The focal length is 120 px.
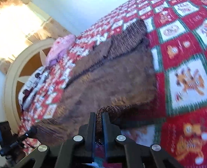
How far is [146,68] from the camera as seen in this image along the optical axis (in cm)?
24.4

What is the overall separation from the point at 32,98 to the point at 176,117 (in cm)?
122.3

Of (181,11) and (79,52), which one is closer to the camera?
(181,11)

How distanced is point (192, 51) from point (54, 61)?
159.4cm

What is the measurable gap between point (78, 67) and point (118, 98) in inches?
14.71

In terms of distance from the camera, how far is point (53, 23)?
77.46 inches

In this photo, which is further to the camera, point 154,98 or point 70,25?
point 70,25

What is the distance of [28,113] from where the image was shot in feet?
3.02

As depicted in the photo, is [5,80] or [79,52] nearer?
[79,52]

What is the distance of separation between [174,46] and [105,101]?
0.22 metres

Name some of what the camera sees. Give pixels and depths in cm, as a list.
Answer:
- headboard [25,61]: 140.3 cm
- sweater [115,72]: 32.6 cm

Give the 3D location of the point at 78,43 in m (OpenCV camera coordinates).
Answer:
(-0.279, -0.459, 1.221)

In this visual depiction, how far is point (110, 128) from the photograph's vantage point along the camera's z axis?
9.6 centimetres

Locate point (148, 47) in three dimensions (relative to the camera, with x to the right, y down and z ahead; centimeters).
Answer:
(12.2, -9.9, 28.5)

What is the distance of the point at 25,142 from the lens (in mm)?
559

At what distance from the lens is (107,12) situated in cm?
213.0

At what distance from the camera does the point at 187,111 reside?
0.426 feet

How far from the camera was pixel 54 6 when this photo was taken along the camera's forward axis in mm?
2132
